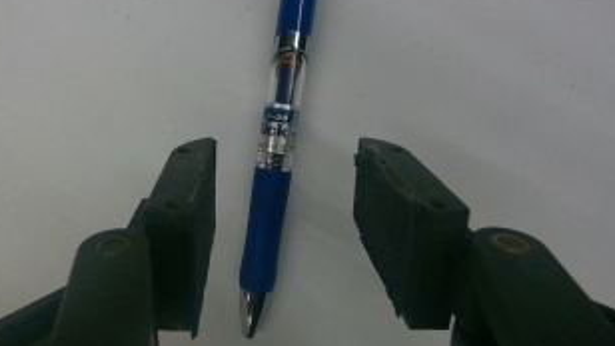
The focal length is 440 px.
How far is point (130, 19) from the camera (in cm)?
14.9
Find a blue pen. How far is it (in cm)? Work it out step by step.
Location: (282, 123)
Opposite edges: (261, 118), (297, 124)
Apparent span = √((297 - 261)² + (124 - 118)²) = 36 px
True span ≈ 1.1 cm
Depth = focal length × true span / apparent span = 440 × 1.1 / 36 = 13.4 cm
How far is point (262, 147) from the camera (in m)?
0.135
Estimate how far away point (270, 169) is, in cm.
13.4
